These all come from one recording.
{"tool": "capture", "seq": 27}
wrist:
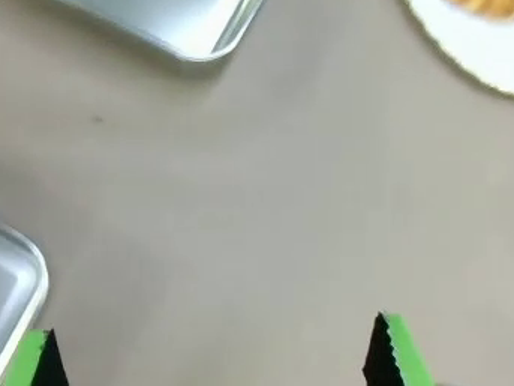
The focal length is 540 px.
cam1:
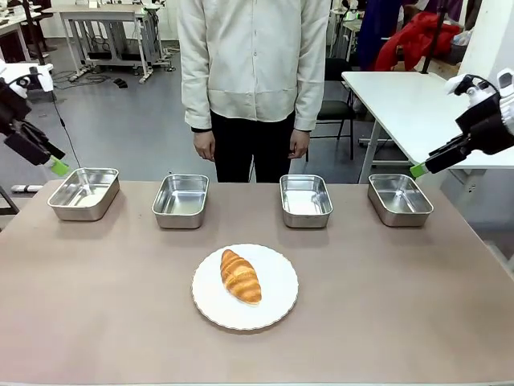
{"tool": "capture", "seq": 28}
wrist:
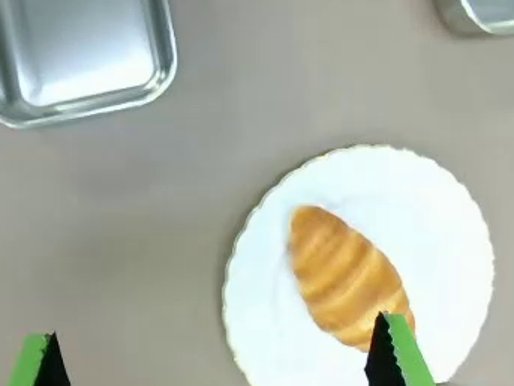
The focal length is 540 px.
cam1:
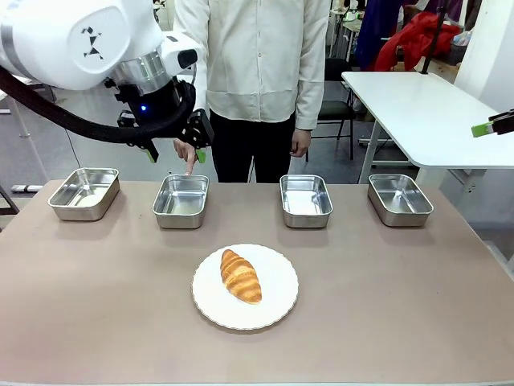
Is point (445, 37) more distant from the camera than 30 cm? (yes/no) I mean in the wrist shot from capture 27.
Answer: yes
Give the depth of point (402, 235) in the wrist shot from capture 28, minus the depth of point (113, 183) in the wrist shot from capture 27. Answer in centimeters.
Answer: 6.6 cm
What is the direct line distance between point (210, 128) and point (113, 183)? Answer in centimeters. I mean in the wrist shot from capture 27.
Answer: 7.6 cm
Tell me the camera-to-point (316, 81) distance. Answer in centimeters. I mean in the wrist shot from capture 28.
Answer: 39.8 cm
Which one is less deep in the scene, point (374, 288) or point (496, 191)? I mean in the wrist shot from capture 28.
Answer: point (374, 288)
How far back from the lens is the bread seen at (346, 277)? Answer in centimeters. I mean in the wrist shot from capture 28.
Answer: 37.2 cm
